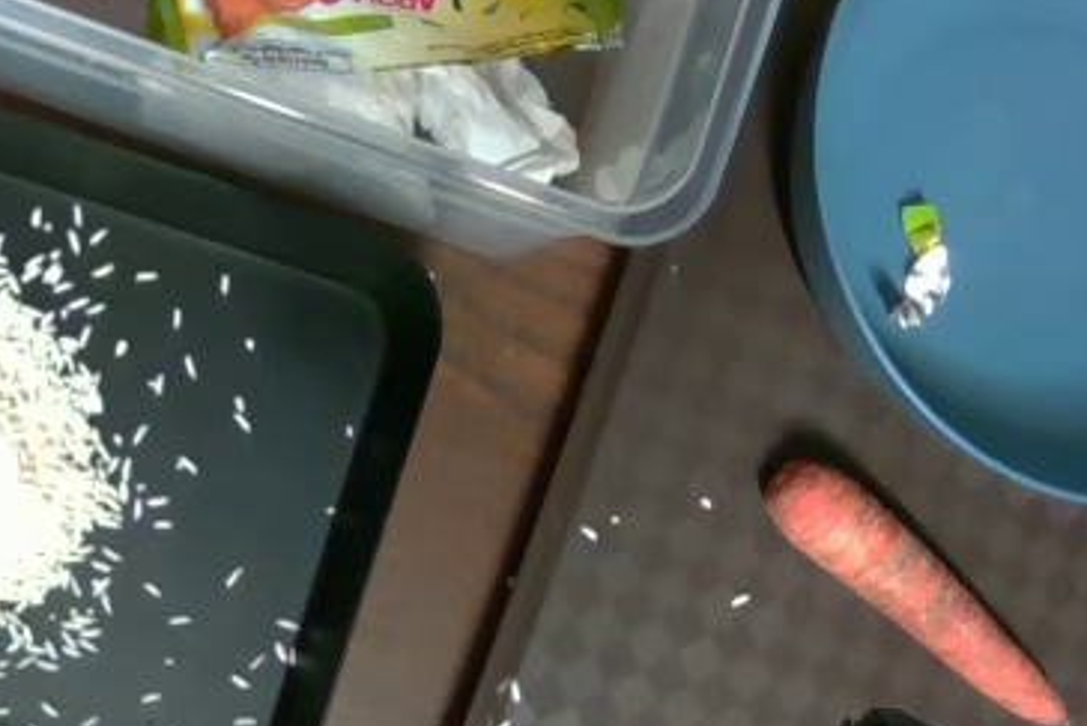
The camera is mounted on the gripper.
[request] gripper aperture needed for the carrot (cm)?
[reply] 2.4 cm.
